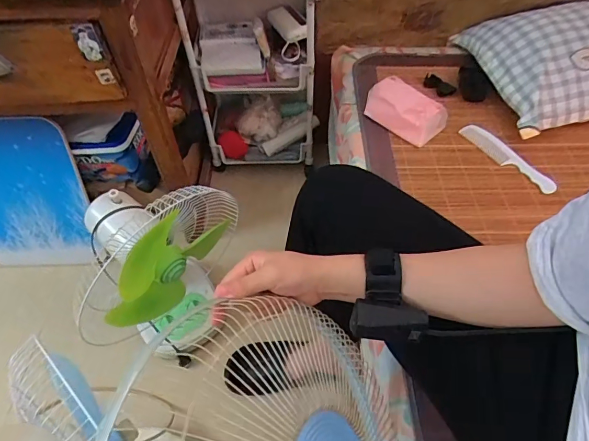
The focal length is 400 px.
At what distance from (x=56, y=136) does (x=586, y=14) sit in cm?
117.8

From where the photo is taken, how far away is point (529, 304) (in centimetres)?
37.6

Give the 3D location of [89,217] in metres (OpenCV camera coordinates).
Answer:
(-0.366, -0.006, 0.707)

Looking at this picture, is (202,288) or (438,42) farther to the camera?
(438,42)

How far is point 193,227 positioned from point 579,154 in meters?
0.782

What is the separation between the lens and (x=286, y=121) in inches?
45.59

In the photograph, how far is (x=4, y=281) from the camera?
1.002m

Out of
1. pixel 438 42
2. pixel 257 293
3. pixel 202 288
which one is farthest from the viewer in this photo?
pixel 438 42

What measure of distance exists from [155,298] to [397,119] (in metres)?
0.576

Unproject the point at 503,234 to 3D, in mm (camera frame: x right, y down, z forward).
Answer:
(353, 23, 667)

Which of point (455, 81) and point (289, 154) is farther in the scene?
point (289, 154)

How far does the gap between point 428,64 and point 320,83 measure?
0.892 feet

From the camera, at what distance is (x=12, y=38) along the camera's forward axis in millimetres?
583

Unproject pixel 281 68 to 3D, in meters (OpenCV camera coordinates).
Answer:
(-0.032, -0.360, 0.937)

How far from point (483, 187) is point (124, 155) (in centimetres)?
75.3

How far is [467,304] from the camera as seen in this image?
1.268ft

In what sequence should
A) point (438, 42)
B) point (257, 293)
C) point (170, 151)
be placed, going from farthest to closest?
point (438, 42)
point (170, 151)
point (257, 293)

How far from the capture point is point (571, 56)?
0.824 meters

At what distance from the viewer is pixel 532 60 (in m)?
0.844

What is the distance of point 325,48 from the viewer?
1.148 meters

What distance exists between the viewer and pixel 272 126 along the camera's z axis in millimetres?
1123

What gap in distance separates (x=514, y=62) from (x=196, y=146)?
2.547ft
